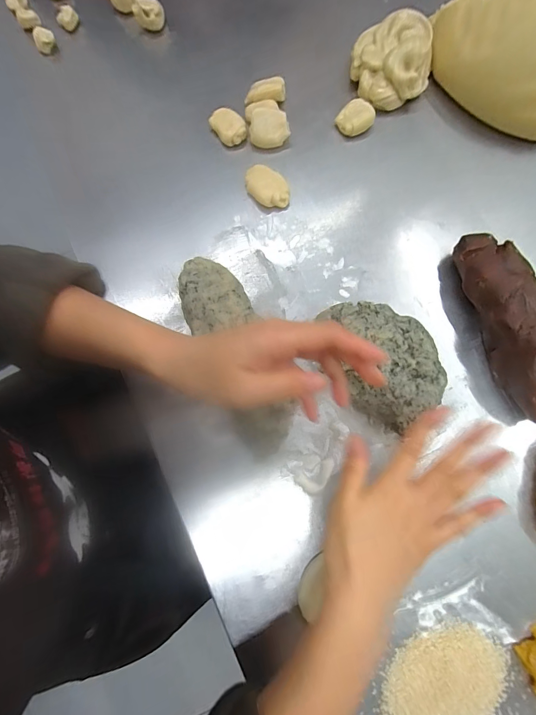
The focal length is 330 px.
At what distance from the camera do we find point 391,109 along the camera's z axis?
43.4 cm

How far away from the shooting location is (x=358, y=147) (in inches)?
16.53

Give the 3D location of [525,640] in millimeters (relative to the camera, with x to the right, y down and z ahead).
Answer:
(230, 252, 270)

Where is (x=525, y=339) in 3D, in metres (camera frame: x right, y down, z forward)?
(0.239, -0.016, 0.298)

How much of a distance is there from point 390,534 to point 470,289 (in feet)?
0.846

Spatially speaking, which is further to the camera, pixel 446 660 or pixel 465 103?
pixel 465 103

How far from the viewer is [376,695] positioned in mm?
268

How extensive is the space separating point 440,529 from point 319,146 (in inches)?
17.14

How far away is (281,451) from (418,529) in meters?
0.137

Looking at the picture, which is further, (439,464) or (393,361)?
(393,361)

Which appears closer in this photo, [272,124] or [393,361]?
[393,361]

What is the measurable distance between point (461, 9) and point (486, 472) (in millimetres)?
540

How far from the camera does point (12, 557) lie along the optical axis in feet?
0.587

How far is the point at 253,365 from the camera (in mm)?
211

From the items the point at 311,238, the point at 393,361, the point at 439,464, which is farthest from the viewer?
the point at 311,238

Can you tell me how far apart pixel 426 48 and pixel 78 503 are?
611 millimetres

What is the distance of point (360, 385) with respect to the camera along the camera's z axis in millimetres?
318

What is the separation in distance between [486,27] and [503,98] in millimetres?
74

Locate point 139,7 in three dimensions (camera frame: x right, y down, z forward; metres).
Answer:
(-0.161, -0.443, 0.461)

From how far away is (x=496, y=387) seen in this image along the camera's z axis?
336mm

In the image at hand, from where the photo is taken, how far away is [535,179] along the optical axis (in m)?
0.398

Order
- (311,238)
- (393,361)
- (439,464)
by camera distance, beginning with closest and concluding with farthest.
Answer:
(439,464), (393,361), (311,238)

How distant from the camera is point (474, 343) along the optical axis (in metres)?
0.349
